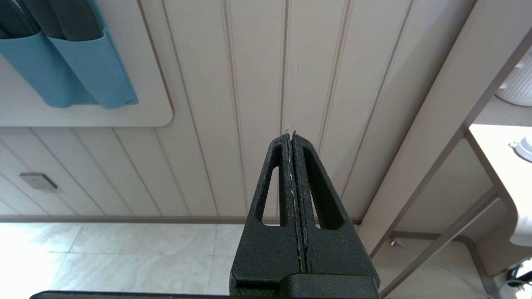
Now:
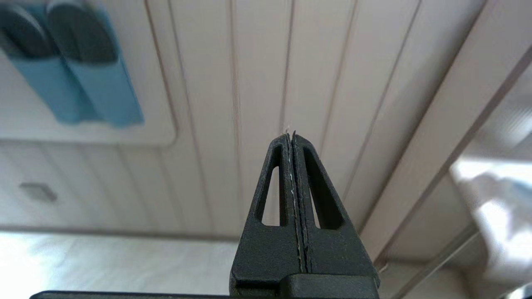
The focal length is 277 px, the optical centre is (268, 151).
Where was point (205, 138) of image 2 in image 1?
[203, 117]
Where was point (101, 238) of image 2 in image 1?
[106, 224]
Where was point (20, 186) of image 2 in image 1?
[21, 175]
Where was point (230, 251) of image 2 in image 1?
[236, 234]
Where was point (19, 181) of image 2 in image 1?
[19, 171]
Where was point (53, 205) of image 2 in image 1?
[55, 193]
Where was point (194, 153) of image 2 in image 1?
[193, 133]
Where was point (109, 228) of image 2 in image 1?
[114, 214]
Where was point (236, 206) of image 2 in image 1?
[240, 187]
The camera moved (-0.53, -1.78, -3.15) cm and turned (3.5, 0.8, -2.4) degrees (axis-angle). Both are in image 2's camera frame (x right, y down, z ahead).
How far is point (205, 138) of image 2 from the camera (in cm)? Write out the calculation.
Same point in image 1: (203, 117)
Lens distortion: small
Without the rotation = (203, 117) rotated by (-3.5, -0.8, 2.4) degrees = (200, 131)
Parallax in y = 131 - 138 = -7 px, too small to triangulate
Depth ≈ 80.6 cm
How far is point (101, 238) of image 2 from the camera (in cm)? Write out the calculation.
Same point in image 1: (106, 224)
Lens distortion: small
Without the rotation = (106, 224) rotated by (-3.5, -0.8, 2.4) degrees = (94, 236)
Parallax in x = 94 - 101 = -7 px, too small to triangulate
Depth ≈ 120.2 cm
